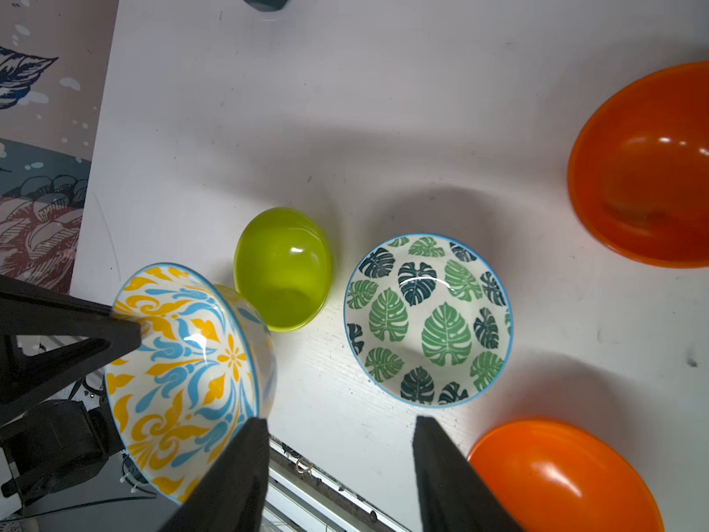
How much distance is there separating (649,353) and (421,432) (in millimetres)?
248

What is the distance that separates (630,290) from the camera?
9.38 inches

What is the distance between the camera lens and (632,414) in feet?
0.779

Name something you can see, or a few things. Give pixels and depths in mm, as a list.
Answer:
- leaf-print bowl (428, 318): 262 mm
- orange bowl (667, 165): 224 mm

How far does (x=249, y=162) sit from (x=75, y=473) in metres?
0.380

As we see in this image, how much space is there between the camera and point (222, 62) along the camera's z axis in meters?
0.374

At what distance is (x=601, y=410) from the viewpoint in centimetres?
24.4

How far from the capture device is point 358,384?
311 millimetres

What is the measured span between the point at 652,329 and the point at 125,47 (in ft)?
2.333

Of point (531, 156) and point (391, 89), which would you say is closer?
point (531, 156)

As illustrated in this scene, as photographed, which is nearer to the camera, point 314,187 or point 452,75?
point 452,75

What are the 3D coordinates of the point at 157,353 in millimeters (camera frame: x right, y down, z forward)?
(-133, 55, 193)

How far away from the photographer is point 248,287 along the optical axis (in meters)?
0.297

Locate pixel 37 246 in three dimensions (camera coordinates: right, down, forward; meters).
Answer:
(-0.552, -0.031, 0.484)

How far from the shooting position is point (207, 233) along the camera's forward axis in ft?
1.258

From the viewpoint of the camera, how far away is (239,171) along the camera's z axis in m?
0.364

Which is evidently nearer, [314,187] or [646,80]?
[646,80]

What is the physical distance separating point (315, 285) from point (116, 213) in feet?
1.236
